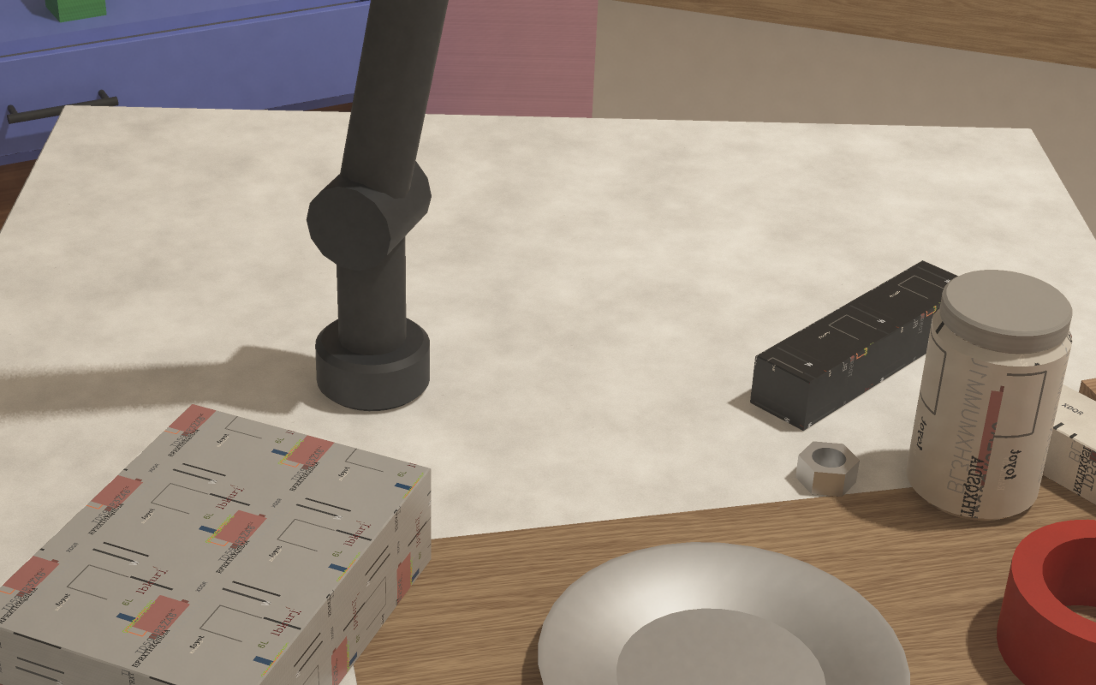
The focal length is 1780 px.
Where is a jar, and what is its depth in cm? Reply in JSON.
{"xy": [989, 394], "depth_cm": 100.6}
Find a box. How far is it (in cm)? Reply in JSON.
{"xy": [849, 348], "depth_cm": 114.8}
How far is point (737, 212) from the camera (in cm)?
138.5
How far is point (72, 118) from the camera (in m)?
1.49
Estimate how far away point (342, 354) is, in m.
1.13
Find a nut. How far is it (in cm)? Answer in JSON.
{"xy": [827, 468], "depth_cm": 106.9}
